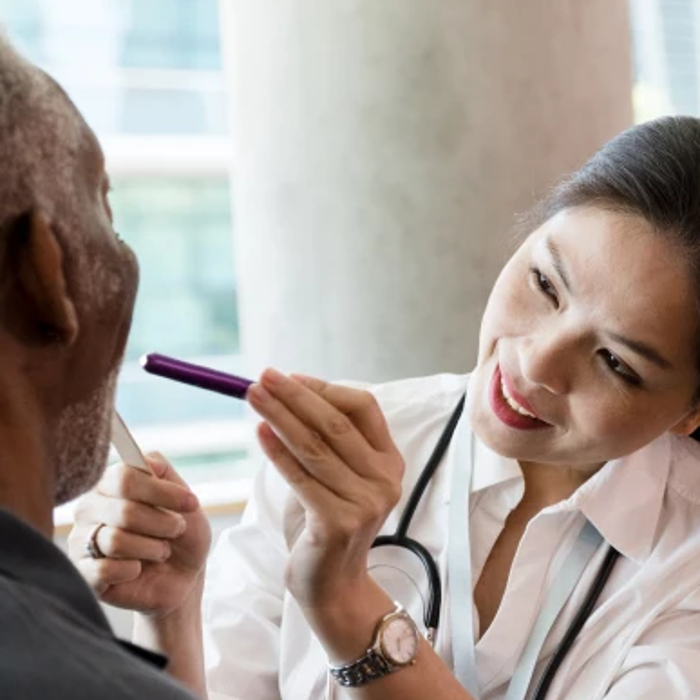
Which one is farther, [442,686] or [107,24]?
[107,24]

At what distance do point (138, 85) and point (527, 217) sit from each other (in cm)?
31

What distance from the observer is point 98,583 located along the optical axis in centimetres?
80

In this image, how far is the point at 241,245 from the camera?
93 cm

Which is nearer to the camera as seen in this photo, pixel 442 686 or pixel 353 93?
pixel 442 686

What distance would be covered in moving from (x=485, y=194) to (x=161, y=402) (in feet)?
0.99

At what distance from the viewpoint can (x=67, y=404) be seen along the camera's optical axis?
62cm

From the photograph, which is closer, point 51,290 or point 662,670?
point 51,290

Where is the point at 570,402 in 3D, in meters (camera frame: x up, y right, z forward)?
(-0.04, 0.15, 0.86)

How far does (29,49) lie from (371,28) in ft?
1.03

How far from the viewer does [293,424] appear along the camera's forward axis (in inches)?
27.8

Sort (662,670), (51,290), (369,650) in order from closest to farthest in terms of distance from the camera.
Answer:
(51,290) → (369,650) → (662,670)

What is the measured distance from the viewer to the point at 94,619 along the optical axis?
60 cm

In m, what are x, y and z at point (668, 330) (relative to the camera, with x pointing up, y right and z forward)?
(0.01, 0.21, 0.85)

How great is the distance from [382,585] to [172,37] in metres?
0.45

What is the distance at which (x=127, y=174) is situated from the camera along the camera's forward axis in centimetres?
86

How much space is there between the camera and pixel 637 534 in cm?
92

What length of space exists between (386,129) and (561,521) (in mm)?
316

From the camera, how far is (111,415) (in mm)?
659

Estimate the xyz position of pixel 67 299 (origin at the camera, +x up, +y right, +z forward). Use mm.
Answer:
(24, -133, 601)

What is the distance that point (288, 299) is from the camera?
0.93 m

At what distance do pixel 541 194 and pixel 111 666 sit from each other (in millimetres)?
510

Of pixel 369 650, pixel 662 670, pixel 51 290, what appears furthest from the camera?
pixel 662 670
